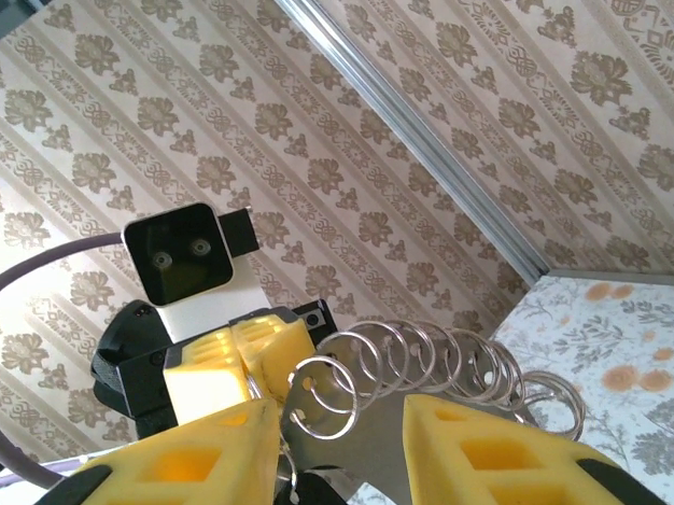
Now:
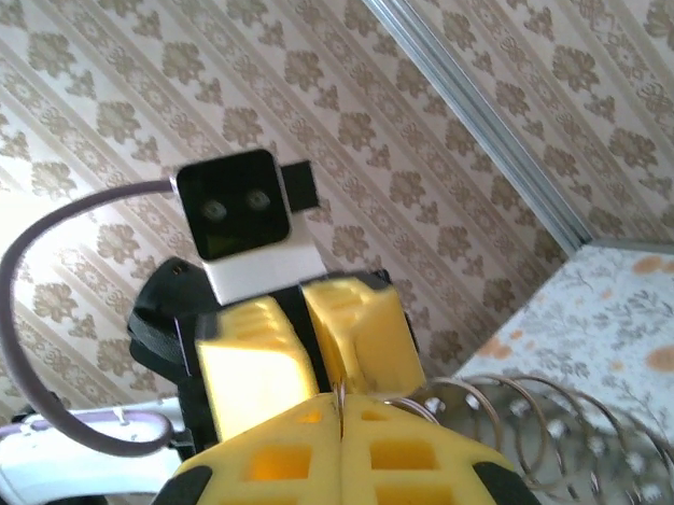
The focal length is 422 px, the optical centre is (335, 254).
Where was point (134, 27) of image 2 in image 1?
[110, 84]
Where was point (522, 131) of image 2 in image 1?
[478, 173]
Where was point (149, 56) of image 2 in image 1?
[124, 110]
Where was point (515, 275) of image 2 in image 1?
[481, 306]
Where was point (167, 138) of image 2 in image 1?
[142, 186]
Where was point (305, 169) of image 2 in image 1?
moved
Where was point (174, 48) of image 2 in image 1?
[150, 103]
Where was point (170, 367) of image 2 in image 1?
moved
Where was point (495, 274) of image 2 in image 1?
[463, 306]
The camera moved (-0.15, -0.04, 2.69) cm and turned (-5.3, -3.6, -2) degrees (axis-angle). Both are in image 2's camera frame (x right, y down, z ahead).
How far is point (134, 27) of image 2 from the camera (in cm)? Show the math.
In image 1: (110, 84)
Lens distortion: small
Without the rotation = (110, 84) rotated by (5.3, 3.6, 2) degrees = (141, 35)
Disparity in y = 35 - 27 = 8 px, too small to triangulate
Depth ~ 66.1 cm
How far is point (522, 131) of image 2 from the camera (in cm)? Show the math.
In image 1: (478, 173)
Lens distortion: small
Without the rotation = (478, 173) rotated by (5.3, 3.6, 2) degrees = (515, 135)
Disparity in x = 515 - 522 = -7 px, too small to triangulate
Depth ~ 71.5 cm
